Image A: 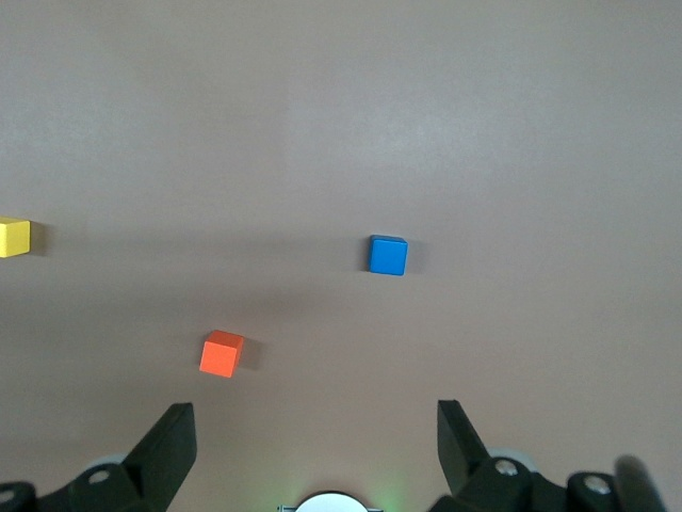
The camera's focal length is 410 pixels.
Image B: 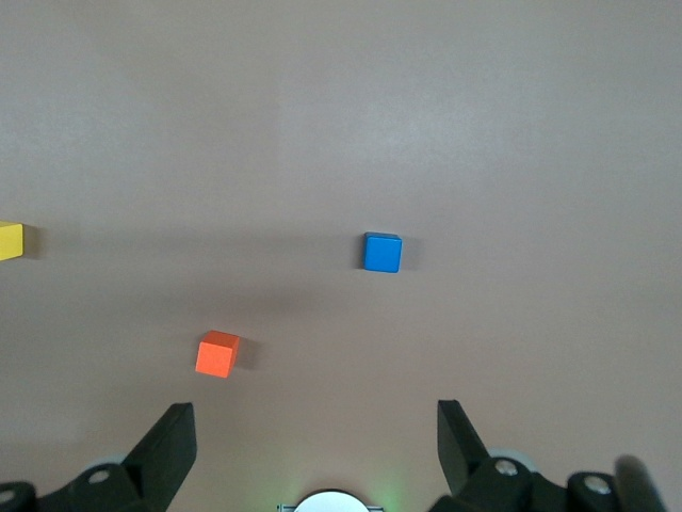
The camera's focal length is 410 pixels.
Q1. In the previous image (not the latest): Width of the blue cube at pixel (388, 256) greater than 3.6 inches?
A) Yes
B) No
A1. B

